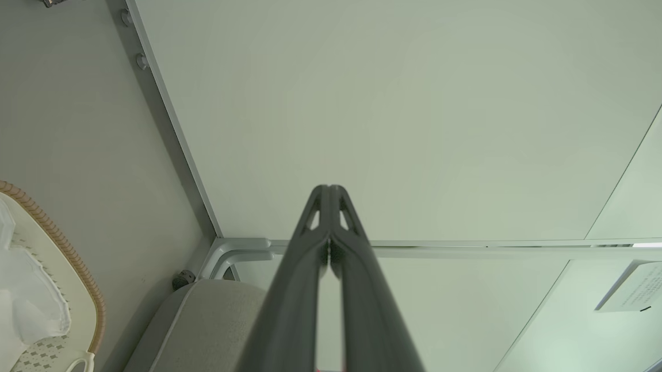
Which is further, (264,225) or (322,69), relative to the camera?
(264,225)

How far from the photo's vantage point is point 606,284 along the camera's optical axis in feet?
2.974

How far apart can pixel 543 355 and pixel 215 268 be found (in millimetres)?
1417

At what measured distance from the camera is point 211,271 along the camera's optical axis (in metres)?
0.872

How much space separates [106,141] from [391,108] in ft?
2.004

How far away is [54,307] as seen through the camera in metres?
0.370

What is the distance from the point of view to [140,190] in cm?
65.6

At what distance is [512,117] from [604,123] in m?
0.204

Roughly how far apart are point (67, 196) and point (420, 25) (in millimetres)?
717

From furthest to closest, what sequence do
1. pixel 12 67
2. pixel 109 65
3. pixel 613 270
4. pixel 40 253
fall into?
pixel 613 270, pixel 109 65, pixel 12 67, pixel 40 253

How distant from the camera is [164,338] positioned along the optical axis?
58.2 centimetres

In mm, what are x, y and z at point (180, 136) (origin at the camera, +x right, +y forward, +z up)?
(-383, 698, 127)

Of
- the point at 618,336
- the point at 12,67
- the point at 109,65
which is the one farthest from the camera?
the point at 618,336

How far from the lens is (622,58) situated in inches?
20.63

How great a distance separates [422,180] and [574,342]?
1079mm

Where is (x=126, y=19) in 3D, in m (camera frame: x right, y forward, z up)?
(-0.459, 0.591, 0.375)

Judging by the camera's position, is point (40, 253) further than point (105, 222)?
No

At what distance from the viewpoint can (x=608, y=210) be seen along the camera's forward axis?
74.3cm

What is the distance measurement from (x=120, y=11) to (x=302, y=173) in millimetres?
556

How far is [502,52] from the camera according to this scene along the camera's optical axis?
1.756ft

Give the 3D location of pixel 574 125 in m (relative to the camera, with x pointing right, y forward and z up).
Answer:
(0.534, 0.612, 0.132)

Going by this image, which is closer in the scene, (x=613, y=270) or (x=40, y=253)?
(x=40, y=253)

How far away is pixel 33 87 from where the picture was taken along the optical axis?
40.8cm
